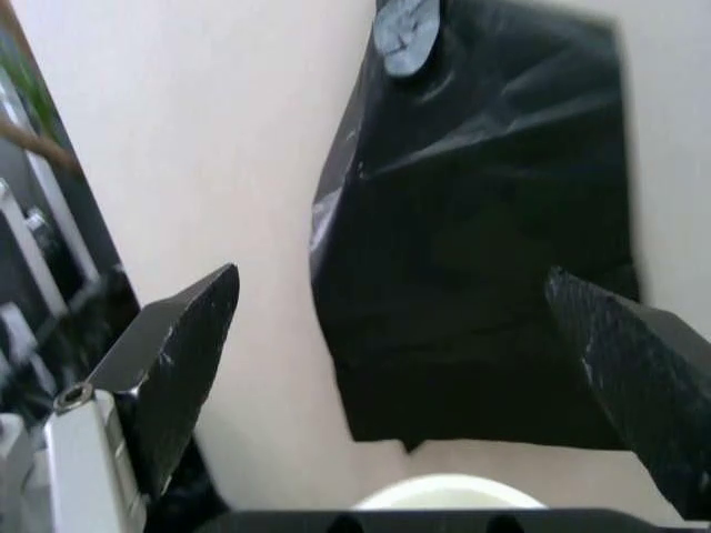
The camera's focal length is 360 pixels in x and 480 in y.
Depth-wise, which is further back, the spot at (433, 338) or the wall near (267, 366)? The wall near (267, 366)
Quick one: depth of the spot at (329, 414)? Give it in centimetres. Roughly is fine. Approximately 57 centimeters
What's the distance from my viewpoint to the spot at (324, 80)? Give it in centimetres. Roughly is fine. Approximately 42 centimeters
Work out which of the spot at (482, 26) and the spot at (429, 279) is closer to the camera. The spot at (482, 26)
